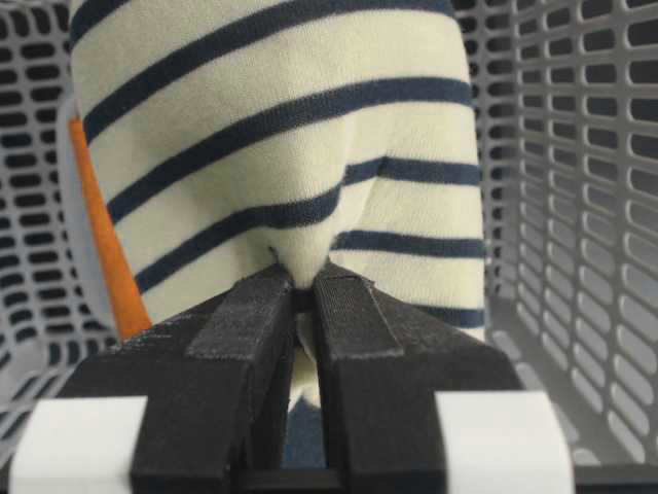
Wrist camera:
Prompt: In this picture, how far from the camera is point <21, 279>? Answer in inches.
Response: Point <21, 279> sits about 18.5in away.

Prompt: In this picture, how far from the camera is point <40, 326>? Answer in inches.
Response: Point <40, 326> sits about 18.8in away.

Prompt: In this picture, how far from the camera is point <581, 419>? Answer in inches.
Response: Point <581, 419> sits about 15.0in away.

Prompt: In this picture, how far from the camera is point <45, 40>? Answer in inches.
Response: Point <45, 40> sits about 16.1in away.

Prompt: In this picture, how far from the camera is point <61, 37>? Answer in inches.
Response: Point <61, 37> sits about 16.0in away.

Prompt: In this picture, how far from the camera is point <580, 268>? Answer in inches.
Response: Point <580, 268> sits about 14.9in away.

